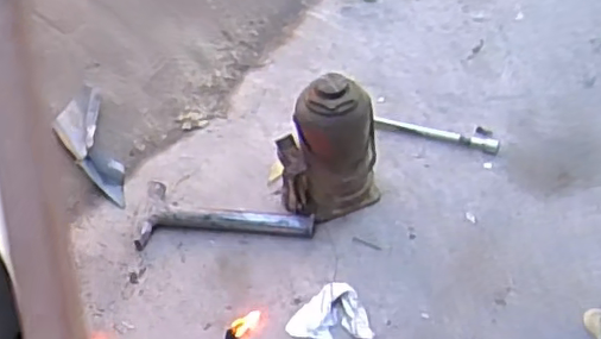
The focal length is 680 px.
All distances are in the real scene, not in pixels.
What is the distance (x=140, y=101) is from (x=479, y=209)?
635mm

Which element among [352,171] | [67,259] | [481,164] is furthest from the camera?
[481,164]

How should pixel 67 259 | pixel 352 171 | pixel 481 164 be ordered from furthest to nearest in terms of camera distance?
pixel 481 164 → pixel 352 171 → pixel 67 259

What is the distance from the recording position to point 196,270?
1052mm

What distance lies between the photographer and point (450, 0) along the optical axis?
144.1cm

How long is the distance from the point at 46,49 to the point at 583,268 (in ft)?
3.29

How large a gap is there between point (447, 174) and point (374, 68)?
0.29 m

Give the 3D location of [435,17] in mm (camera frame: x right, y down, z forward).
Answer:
(267, -304, 1408)

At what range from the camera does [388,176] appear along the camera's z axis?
3.784ft

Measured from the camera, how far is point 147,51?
1.35 metres

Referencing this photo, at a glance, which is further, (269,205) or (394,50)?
(394,50)

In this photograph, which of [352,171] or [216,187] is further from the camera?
[216,187]

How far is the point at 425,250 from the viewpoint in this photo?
104.8 centimetres

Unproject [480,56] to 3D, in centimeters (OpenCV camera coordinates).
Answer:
(33.6, -21.2, 133.2)

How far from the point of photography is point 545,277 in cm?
101.9

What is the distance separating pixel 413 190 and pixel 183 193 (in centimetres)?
38.3

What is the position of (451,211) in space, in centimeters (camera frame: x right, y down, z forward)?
(23.5, 6.5, 109.8)

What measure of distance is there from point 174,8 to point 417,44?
1.646ft

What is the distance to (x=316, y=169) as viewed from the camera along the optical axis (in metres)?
1.03

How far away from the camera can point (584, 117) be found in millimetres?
1206

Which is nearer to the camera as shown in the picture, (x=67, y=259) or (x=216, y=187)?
(x=67, y=259)

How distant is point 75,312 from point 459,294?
75.0 cm

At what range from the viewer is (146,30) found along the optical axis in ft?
4.52
